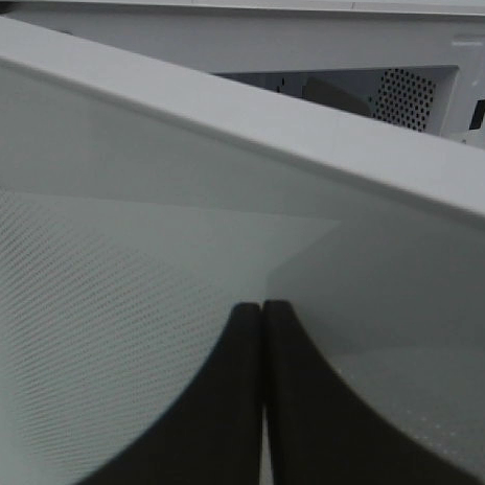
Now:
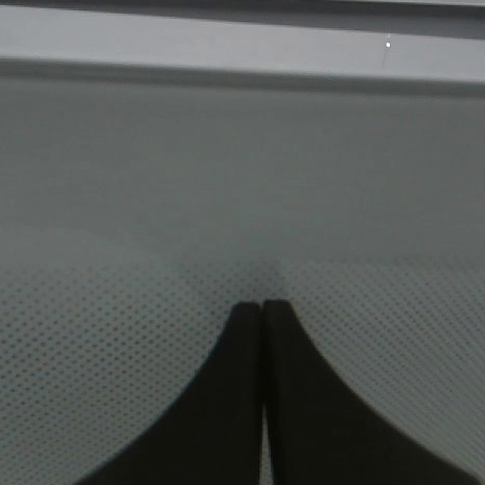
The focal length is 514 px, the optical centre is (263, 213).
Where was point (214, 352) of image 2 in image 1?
on the gripper
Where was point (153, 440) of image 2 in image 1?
on the gripper
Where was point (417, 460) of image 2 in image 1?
on the gripper
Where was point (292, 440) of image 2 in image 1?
on the gripper
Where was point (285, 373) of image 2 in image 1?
on the gripper
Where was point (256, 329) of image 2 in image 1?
on the gripper
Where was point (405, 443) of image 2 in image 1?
on the gripper
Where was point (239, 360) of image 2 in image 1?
on the gripper
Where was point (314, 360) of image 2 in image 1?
on the gripper
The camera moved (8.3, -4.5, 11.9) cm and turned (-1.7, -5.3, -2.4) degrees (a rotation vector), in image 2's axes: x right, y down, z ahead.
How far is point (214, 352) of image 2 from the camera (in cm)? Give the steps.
Match in image 1: it moves with the camera, so can't triangulate
Depth by eye ≈ 9.4 cm
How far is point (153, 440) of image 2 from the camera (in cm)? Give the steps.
Match in image 1: it moves with the camera, so can't triangulate
Depth by eye ≈ 6.9 cm
